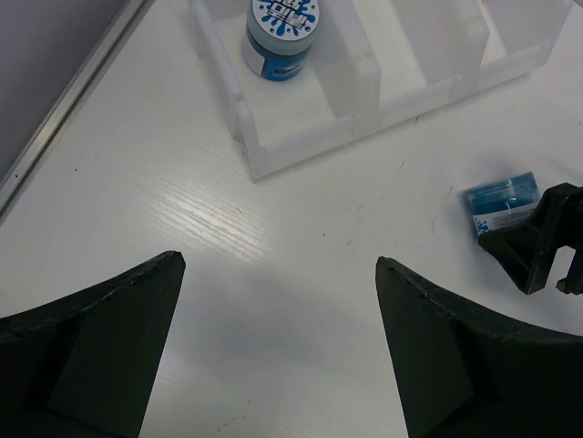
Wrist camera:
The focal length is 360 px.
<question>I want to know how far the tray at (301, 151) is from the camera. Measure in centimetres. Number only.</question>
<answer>33.3</answer>
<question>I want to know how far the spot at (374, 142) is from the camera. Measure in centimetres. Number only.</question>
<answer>38.5</answer>
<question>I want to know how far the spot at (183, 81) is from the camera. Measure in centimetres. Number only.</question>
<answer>35.1</answer>
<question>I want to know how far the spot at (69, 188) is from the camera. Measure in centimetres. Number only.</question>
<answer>32.3</answer>
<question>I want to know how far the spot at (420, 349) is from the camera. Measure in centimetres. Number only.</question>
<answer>10.2</answer>
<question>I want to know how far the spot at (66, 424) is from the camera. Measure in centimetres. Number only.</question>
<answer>7.6</answer>
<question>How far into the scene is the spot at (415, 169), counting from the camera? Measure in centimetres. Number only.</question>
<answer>39.2</answer>
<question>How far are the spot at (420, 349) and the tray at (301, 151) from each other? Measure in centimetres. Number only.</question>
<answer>25.4</answer>
